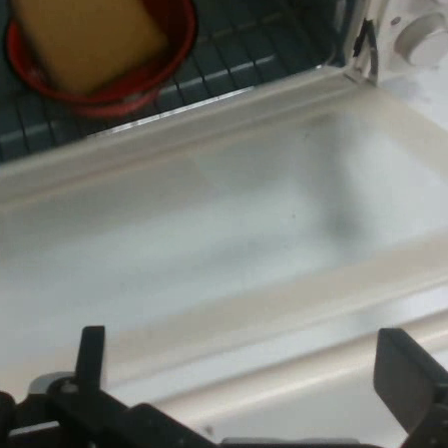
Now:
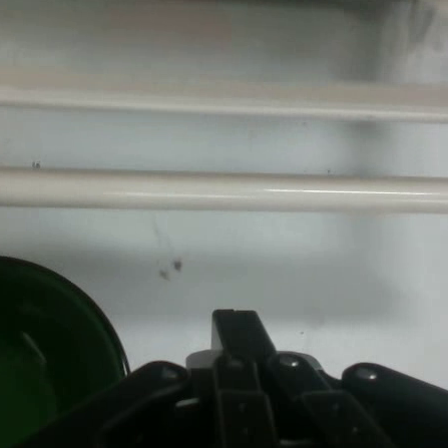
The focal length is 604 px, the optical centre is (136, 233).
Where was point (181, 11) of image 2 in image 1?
[149, 177]
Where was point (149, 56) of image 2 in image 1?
[133, 231]
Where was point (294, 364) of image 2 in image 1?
on the gripper
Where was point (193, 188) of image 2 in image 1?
[192, 414]
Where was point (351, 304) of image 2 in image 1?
[380, 423]
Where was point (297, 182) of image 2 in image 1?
[280, 379]
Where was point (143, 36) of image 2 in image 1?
[122, 214]
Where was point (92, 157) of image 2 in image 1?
hidden
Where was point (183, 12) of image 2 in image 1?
[151, 178]
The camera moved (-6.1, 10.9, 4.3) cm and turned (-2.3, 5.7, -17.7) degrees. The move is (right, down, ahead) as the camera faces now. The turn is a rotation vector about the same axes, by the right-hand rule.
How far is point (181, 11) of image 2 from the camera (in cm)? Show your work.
Match in image 1: (149, 177)
Lens distortion: small
With the camera's turn undone = (149, 177) rotated by (2.3, -5.7, 17.7) degrees = (110, 150)
Shift in y = 150 − 11 = 139 px
Pixels from centre = 150 − 233 = -83 px
Depth = (focal length × move down − pixels from centre × move ahead) / shift = (604 × 10.9 − (-83) × 4.3) / 139 = (6583.6 − (-356.9)) / 139 = 6940.5 / 139 = 49.9 cm
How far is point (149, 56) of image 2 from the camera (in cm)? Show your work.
Match in image 1: (133, 231)
Lens distortion: small
With the camera's turn undone = (133, 231) rotated by (2.3, -5.7, 17.7) degrees = (78, 197)
Shift in y = 197 − 56 = 141 px
Pixels from centre = 197 − 233 = -36 px
Depth = (focal length × move down − pixels from centre × move ahead) / shift = (604 × 10.9 − (-36) × 4.3) / 141 = (6583.6 − (-154.8)) / 141 = 6738.4 / 141 = 47.8 cm
